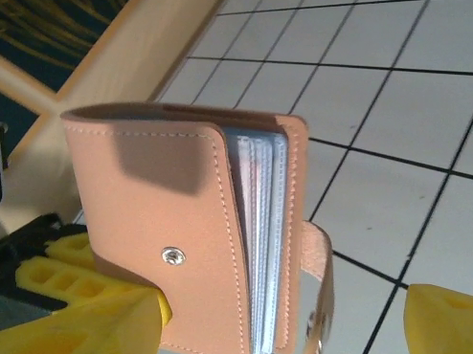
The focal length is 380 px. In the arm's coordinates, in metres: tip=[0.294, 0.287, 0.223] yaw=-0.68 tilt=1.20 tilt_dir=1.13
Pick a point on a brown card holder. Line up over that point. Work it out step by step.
Brown card holder: pixel (158, 211)
Going straight down, the gripper lands: below the image
Gap right in the image: about -0.042 m
Gap up in the image: about 0.037 m
Image right, in the arm's axes = (cos(yaw), sin(yaw)) = (cos(-0.68), sin(-0.68)) = (0.778, -0.629)
Image up, in the arm's axes = (-sin(yaw), cos(yaw)) = (0.629, 0.778)
Move = gap right * image right + gap up * image up = -0.042 * (0.778, -0.629) + 0.037 * (0.629, 0.778) = (-0.009, 0.055) m
Target = tip + move = (0.294, 0.287) + (-0.009, 0.055) = (0.285, 0.342) m
Length of the move = sqrt((-0.009)^2 + 0.055^2) = 0.056 m
Already lined up (within 0.02 m)? 0.056 >= 0.02, so no
